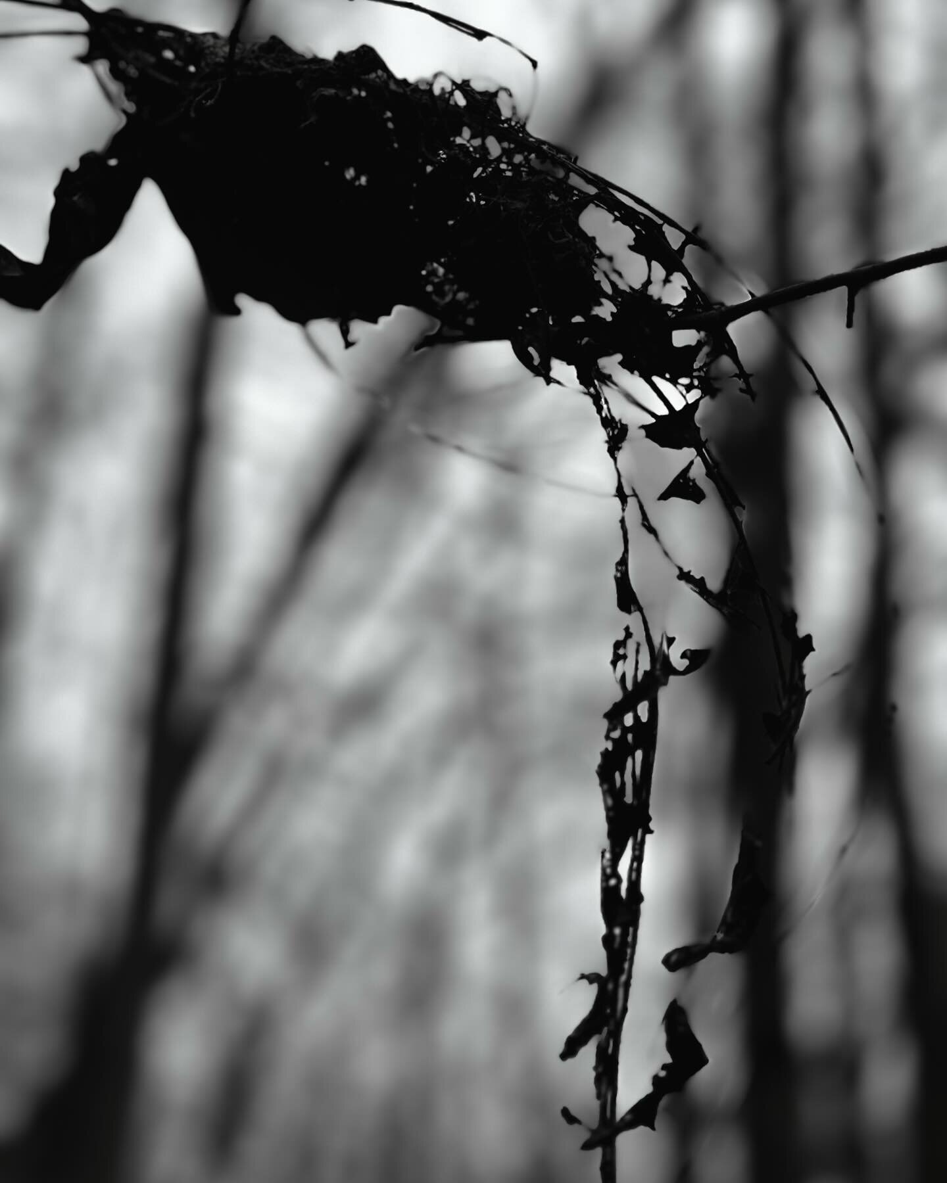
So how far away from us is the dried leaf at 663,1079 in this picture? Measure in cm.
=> about 25.1 centimetres
